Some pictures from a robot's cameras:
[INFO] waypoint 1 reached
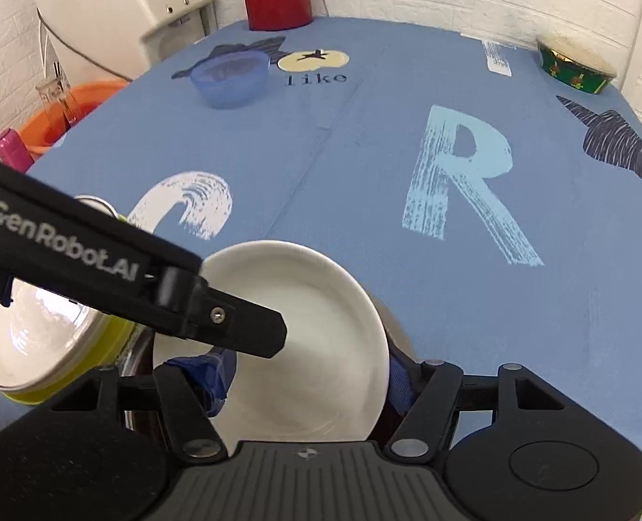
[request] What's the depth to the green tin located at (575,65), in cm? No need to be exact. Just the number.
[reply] 40
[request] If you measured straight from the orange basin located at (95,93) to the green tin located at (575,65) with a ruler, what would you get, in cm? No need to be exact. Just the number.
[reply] 108
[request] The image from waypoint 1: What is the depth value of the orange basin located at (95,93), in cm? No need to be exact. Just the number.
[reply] 73
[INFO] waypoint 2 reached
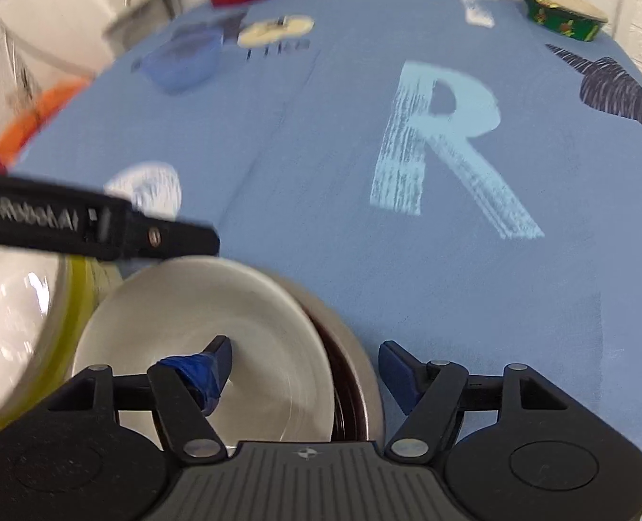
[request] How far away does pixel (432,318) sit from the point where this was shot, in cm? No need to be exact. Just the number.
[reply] 18
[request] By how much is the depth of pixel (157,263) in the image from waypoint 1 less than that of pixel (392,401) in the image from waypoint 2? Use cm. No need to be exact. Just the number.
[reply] 7
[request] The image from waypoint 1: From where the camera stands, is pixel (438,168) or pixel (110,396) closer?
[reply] pixel (110,396)
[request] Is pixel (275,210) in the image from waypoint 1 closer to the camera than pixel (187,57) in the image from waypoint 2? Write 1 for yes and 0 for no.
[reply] 1
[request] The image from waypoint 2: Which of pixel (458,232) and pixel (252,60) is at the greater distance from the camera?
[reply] pixel (252,60)
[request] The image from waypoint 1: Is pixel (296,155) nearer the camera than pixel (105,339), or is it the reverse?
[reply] pixel (105,339)
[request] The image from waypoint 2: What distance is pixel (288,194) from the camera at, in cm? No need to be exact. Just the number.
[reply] 24
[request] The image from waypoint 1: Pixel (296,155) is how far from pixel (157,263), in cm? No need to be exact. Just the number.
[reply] 27
